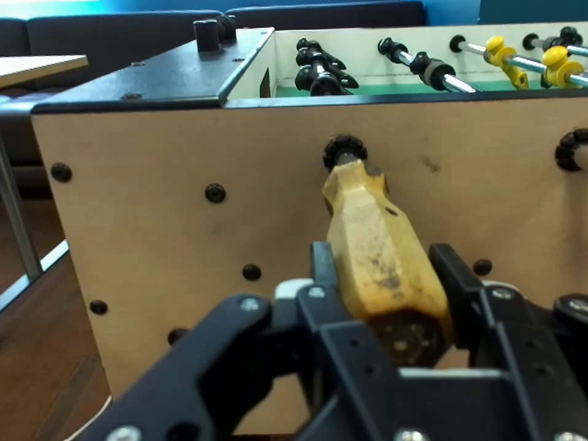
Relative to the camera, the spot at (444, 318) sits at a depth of 130 millimetres.
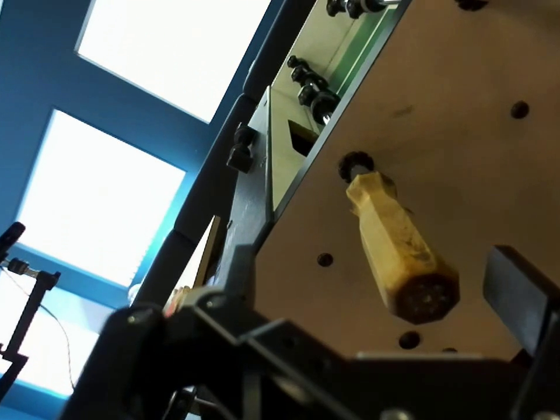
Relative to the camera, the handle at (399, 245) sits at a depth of 197 millimetres.
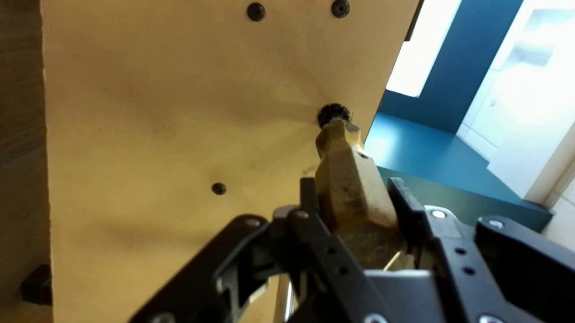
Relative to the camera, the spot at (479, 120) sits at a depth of 3514 millimetres.
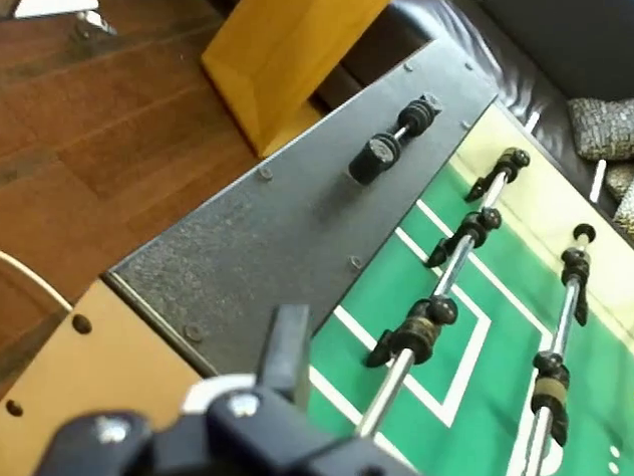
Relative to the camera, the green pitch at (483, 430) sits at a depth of 764 millimetres.
